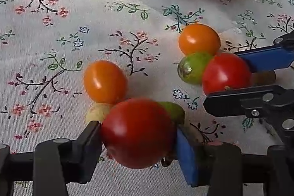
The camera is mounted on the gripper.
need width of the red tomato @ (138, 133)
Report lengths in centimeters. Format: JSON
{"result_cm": 3.7}

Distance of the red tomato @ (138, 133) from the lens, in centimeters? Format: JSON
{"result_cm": 13.8}

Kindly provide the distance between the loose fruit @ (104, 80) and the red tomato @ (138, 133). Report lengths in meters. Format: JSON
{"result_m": 0.068}

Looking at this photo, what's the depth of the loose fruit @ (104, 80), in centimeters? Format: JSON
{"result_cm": 19.8}

